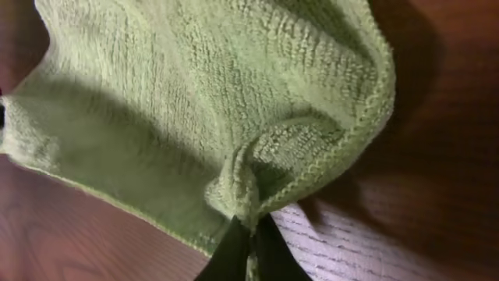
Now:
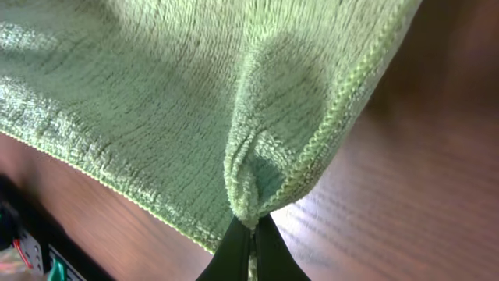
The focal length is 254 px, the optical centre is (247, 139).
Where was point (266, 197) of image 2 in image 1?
moved
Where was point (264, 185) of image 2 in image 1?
moved
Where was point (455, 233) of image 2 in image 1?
out of view
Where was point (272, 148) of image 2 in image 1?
moved
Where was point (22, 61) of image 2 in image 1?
out of view
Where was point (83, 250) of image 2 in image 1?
out of view
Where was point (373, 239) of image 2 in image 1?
out of view
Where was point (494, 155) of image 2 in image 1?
out of view
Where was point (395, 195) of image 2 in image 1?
out of view
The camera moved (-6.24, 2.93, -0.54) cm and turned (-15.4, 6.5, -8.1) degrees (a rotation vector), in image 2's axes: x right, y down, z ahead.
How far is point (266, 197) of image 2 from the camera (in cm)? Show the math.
In image 1: it moved, so can't triangulate
Estimated depth ≈ 9.0 cm
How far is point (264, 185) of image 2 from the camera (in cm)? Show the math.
In image 1: it moved, so can't triangulate
Estimated depth ≈ 9.4 cm
